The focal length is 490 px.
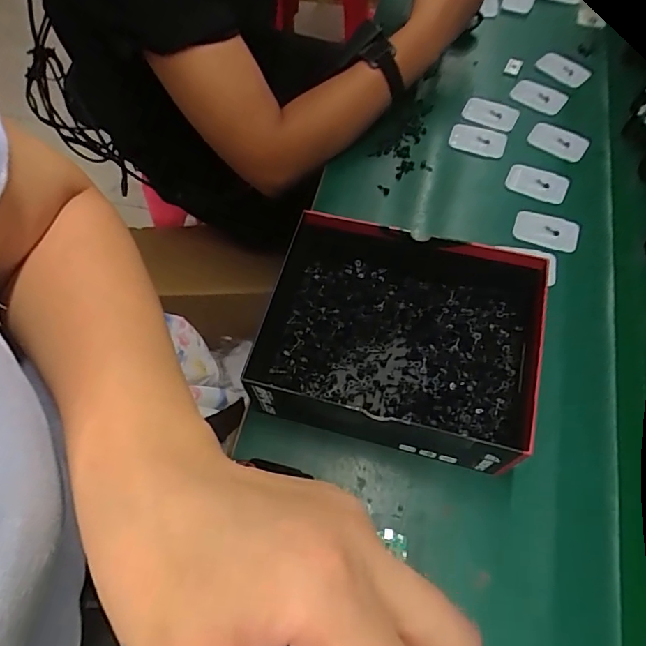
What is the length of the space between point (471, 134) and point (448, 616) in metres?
0.632

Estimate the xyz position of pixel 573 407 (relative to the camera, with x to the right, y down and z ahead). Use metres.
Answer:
(0.242, 0.082, 0.475)

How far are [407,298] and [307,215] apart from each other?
0.135m

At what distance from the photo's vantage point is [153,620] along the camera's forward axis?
126 millimetres

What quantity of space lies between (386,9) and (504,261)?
21.00 inches

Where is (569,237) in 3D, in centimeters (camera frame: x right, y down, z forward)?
(28.6, -9.9, 57.0)

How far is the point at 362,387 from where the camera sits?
1.619ft

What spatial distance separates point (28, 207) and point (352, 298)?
0.339 metres

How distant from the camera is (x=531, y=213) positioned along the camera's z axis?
58.9 centimetres

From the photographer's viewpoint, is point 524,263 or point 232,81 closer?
point 524,263

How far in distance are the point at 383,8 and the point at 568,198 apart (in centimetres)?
44.1

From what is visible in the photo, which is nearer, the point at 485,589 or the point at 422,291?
the point at 485,589

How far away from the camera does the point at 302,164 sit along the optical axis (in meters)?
0.642

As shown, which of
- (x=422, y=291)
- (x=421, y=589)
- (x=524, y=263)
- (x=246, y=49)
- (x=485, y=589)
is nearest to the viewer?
(x=421, y=589)

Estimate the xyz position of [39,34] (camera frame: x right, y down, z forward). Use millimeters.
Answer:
(-410, -417, 711)

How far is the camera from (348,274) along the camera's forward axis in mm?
520

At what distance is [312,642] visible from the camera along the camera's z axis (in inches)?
4.75

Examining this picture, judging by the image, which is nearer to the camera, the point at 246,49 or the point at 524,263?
the point at 524,263

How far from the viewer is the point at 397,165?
64.1 centimetres

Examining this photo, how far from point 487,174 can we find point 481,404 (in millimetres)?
319

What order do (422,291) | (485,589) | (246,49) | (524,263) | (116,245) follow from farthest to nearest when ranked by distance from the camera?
1. (246,49)
2. (422,291)
3. (524,263)
4. (485,589)
5. (116,245)

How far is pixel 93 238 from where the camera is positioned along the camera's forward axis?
242mm

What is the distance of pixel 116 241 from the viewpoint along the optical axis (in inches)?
9.84
